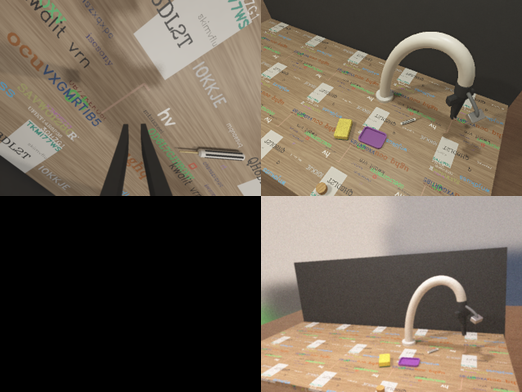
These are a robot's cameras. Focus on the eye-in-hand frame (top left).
[INFO] estimated depth of the spot at (140,88) (cm): 21.7
[INFO] distance from camera to the spot at (91,76) (cm): 21.3
[INFO] farther from lens, the screwdriver at (218,154) or the spot at (228,62): screwdriver at (218,154)
[INFO] the spot at (100,7) distance to camera (cm): 17.8
[INFO] depth to the spot at (235,169) (cm): 27.1
[INFO] the spot at (258,114) depth (from camera) (cm): 22.4
